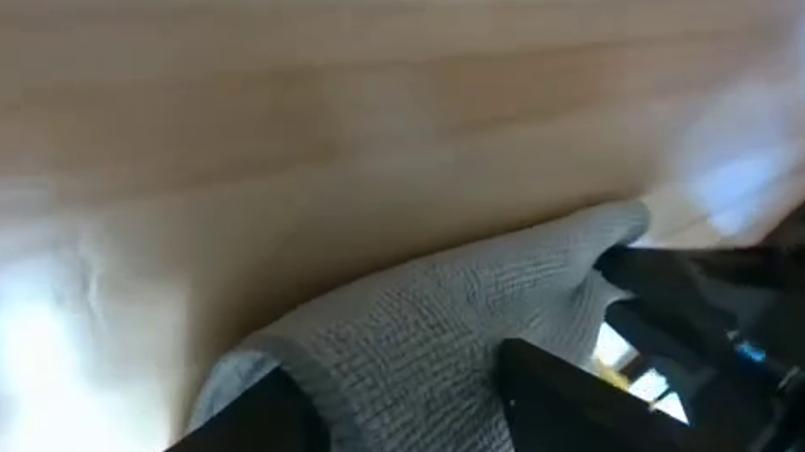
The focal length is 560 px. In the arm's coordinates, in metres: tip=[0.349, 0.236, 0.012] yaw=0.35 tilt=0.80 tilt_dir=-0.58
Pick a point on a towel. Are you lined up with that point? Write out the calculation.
Towel: at (405, 392)
Going straight down, the gripper lands at: (433, 365)
Gap right in the picture ≈ -0.012 m
Gap up in the picture ≈ 0.015 m, after correcting for the viewing angle (in raw pixels, the point is below the landing spot)
Picture right, in the arm's axes = (cos(yaw), sin(yaw)) = (cos(0.35), sin(0.35)) = (0.939, 0.343)
Picture up, in the arm's axes = (-sin(yaw), cos(yaw)) = (-0.343, 0.939)
Move = gap right × picture right + gap up × picture up = -0.012 × (0.939, 0.343) + 0.015 × (-0.343, 0.939) = (-0.016, 0.010) m
Goal = tip + move = (0.349, 0.236) + (-0.016, 0.010) = (0.333, 0.246) m
Length of the move = √((-0.016)² + 0.010²) = 0.019 m
Lined up (within 0.02 m)? 0.019 < 0.02, so yes
